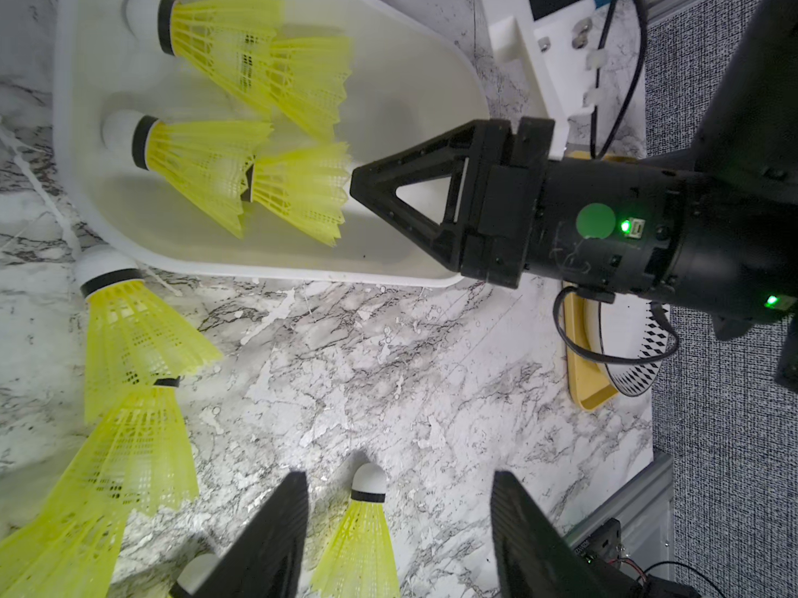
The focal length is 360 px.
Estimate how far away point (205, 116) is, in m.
0.223
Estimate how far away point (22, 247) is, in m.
0.180
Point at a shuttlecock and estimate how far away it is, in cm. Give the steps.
Position in the image: (145, 347)
Edge pixels: (87, 249), (152, 385)
Apparent size = sqrt((152 - 87)^2 + (385 - 249)^2) = 151 px
True size ≈ 7.1 cm
Depth = focal length * true size / apparent size = 360 * 7.1 / 151 = 16.9 cm
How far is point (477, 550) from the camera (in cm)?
36.7
